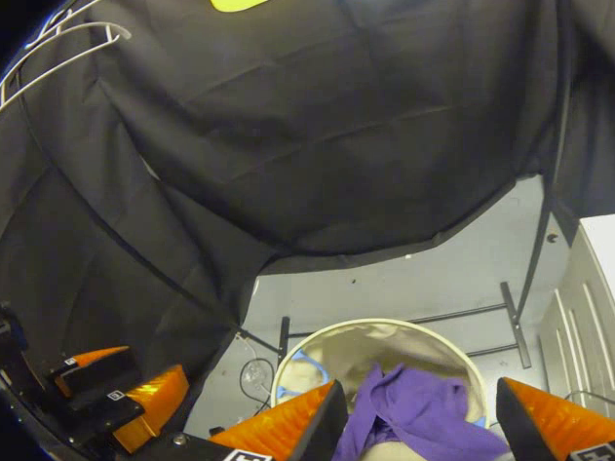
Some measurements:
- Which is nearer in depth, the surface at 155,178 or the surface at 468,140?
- The surface at 468,140.
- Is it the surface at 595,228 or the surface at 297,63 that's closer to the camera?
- The surface at 595,228.
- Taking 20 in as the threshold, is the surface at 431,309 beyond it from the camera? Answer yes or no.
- Yes.
